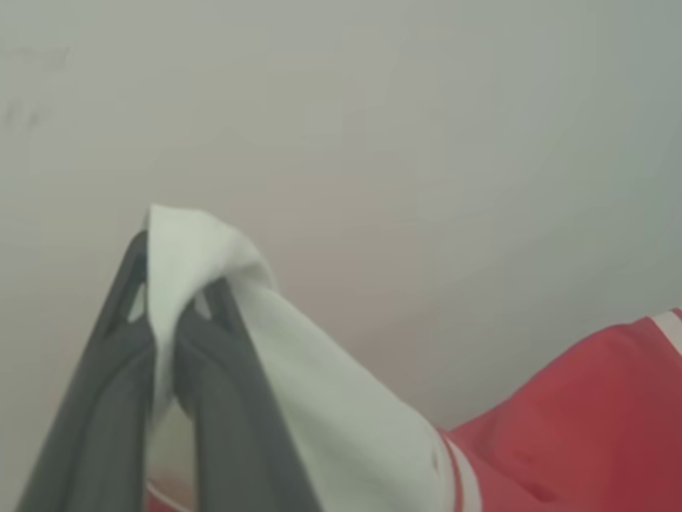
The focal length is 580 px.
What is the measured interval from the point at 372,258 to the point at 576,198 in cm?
17.9

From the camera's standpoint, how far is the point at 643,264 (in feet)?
1.860

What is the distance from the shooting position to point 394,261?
0.428 metres

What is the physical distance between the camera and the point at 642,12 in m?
0.448

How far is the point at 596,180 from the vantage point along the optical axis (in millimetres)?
495

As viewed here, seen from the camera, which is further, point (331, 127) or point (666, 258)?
point (666, 258)

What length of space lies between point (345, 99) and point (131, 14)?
0.462 feet

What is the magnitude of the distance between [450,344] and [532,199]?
126 millimetres

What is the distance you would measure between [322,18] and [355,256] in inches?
6.28

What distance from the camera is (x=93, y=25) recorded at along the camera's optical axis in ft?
0.879

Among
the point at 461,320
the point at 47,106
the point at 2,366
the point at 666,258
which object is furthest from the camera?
the point at 666,258

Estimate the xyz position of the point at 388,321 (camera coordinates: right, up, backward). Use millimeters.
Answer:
(32, -48, -450)

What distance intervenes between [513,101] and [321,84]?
0.481ft

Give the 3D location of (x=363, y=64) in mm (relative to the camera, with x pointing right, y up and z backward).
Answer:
(14, 117, -356)

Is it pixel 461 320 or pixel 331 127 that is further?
pixel 461 320

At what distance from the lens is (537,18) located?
15.94 inches

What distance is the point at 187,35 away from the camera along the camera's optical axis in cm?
29.5

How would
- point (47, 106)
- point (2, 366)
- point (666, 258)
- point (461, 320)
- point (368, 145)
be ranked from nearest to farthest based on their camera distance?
point (47, 106)
point (2, 366)
point (368, 145)
point (461, 320)
point (666, 258)

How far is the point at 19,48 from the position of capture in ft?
0.834

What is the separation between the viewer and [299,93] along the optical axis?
0.342 metres

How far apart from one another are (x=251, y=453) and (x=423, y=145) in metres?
0.355

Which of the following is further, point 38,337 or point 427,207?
point 427,207

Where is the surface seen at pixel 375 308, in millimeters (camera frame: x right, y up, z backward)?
(22, -38, -439)
